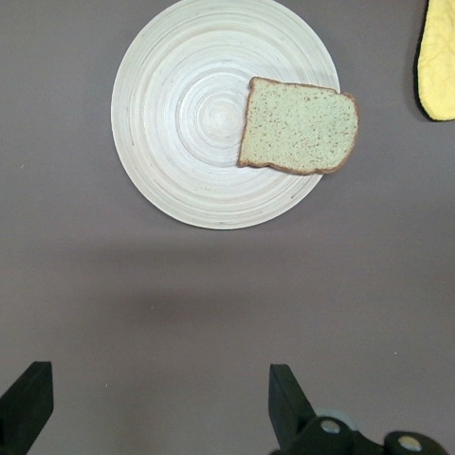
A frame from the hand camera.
1. Relative to my fingertips, how far to the side is the round pale plate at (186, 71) in metres? Tell me briefly.
0.010m to the right, approximately.
2. What's the image-vertical offset of the round pale plate from the gripper's line in the wrist camera in metres? Tell me briefly.
I'd say 0.248m up.
3. need to line the fingers up with the bread at (301, 127), which way, left or right? Tell me briefly.
Right, no doubt.
4. Give the up/down error between the gripper's forward axis and the bread at (301, 127), measured in the wrist camera view. (Unit: metres) Tell me briefly.
Jog 0.169m up.
5. how far till the fingertips are even with the bread at (301, 127)
(Unit: metres) Tell me briefly.
Approximately 0.323m.
